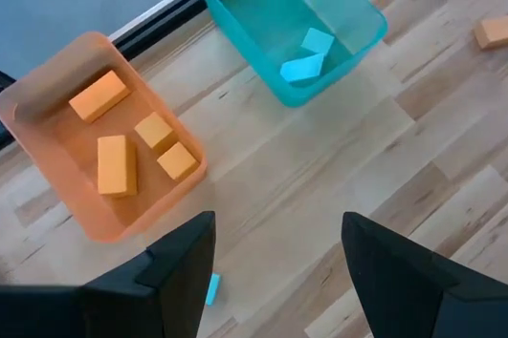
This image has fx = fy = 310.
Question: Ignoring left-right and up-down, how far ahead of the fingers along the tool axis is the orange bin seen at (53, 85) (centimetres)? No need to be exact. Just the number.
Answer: 24

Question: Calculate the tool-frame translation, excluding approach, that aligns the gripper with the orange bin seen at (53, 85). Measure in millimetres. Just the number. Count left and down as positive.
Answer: 227, -32

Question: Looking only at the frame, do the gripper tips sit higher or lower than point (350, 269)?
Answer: higher

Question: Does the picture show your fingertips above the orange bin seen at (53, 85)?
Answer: no

